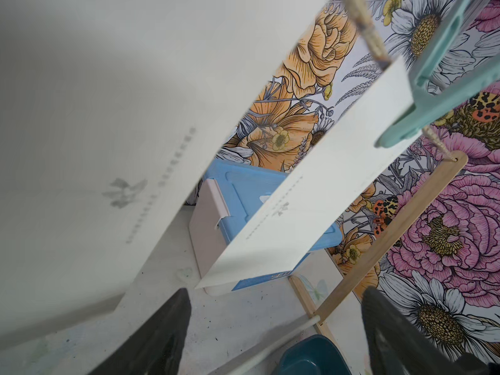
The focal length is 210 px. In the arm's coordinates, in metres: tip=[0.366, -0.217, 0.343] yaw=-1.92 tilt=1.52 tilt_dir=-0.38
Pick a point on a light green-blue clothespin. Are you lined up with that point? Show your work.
Light green-blue clothespin: pixel (430, 107)
Where the gripper would land if it went straight down: below the picture
Error right in the picture ≈ 0.021 m
Error up in the picture ≈ 0.039 m
Picture right, in the arm's axes = (cos(yaw), sin(yaw)) = (cos(-1.92), sin(-1.92)) = (-0.342, -0.940)
Picture up, in the arm's axes = (-sin(yaw), cos(yaw)) = (0.940, -0.342)
Move = error right · picture right + error up · picture up = 0.021 · (-0.342, -0.940) + 0.039 · (0.940, -0.342) = (0.029, -0.033) m
New position = tip + move = (0.366, -0.217) + (0.029, -0.033) = (0.395, -0.250) m
Distance to move = √(0.029² + (-0.033)²) = 0.044 m
Lined up (within 0.02 m)? 0.044 ≥ 0.02, so no
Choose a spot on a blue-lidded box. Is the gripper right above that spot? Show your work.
Blue-lidded box: pixel (236, 188)
Where the gripper would land if it went straight down: below the picture
Error right in the picture ≈ -0.002 m
Error up in the picture ≈ 0.318 m
Picture right, in the arm's axes = (cos(yaw), sin(yaw)) = (cos(-1.92), sin(-1.92)) = (-0.342, -0.940)
Picture up, in the arm's axes = (-sin(yaw), cos(yaw)) = (0.940, -0.342)
Move = error right · picture right + error up · picture up = -0.002 · (-0.342, -0.940) + 0.318 · (0.940, -0.342) = (0.300, -0.107) m
New position = tip + move = (0.366, -0.217) + (0.300, -0.107) = (0.666, -0.324) m
Distance to move = √(0.300² + (-0.107)²) = 0.319 m
Lined up (within 0.02 m)? 0.319 ≥ 0.02, so no
